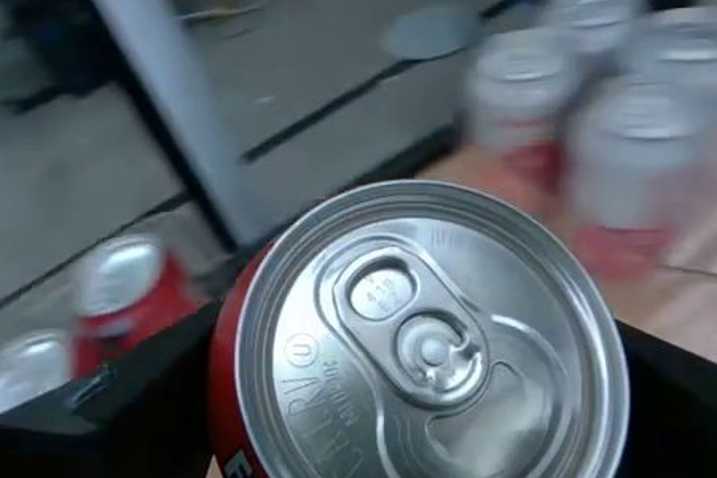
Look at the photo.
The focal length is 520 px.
1. Starting at the silver can at x=26, y=372 in the picture, which horizontal direction leads toward the silver-topped soda can at x=638, y=156, right or left?
right
2. Was the camera aimed too far right to have the red can at x=131, y=293 centred?
yes
3. Would nudging the camera leftward bring the silver-topped soda can at x=638, y=156 closer to the middle of the view?
no
4. If a scanner read this picture from top to bottom, which of the silver-topped soda can at x=638, y=156 or the red can at x=131, y=293 would get scanned last?
the red can
